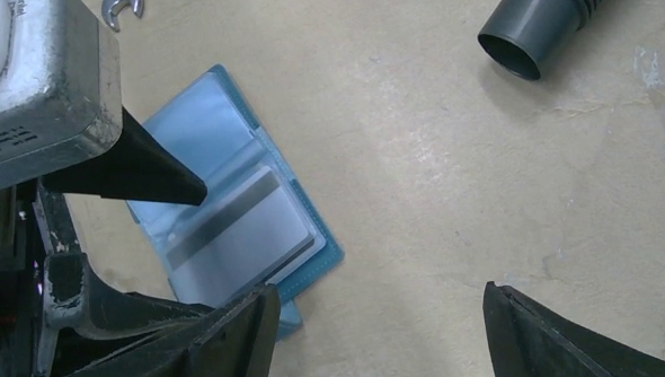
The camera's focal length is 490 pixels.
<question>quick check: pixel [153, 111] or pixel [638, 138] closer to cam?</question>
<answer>pixel [638, 138]</answer>
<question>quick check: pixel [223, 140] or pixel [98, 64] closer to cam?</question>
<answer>pixel [98, 64]</answer>
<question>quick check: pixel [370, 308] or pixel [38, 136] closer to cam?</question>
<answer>pixel [38, 136]</answer>
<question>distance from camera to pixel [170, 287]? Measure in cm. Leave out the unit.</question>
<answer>31.5</answer>
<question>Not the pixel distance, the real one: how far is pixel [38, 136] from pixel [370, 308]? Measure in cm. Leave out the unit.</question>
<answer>19.0</answer>
